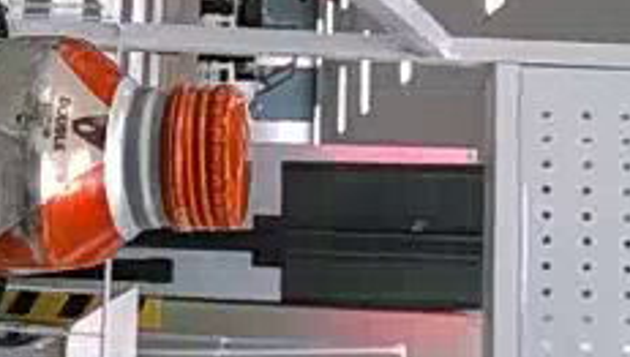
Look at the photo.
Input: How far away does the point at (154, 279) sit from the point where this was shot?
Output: 151cm
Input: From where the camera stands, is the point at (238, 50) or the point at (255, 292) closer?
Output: the point at (238, 50)
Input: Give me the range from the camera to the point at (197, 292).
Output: 202cm
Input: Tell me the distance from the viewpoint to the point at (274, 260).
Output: 127cm
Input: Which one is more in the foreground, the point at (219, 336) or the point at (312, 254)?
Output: the point at (312, 254)
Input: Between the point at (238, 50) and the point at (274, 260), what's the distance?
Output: 92cm
